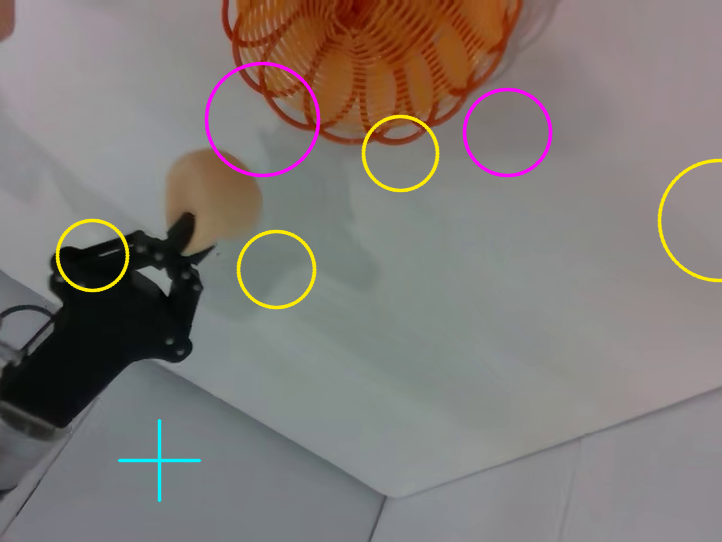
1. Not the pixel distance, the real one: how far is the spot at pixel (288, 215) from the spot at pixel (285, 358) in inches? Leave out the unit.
9.1
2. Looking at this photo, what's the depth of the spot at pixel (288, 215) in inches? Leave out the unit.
21.3
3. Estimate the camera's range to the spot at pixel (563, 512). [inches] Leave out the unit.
22.8
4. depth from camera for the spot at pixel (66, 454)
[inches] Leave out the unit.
29.8
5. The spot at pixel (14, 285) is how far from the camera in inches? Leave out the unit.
33.5
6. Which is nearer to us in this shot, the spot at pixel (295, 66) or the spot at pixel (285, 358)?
spot at pixel (295, 66)
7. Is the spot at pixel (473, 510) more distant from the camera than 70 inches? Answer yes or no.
no
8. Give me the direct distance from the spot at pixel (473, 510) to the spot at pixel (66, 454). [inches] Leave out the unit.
17.4
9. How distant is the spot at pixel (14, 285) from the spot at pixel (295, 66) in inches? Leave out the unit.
23.6
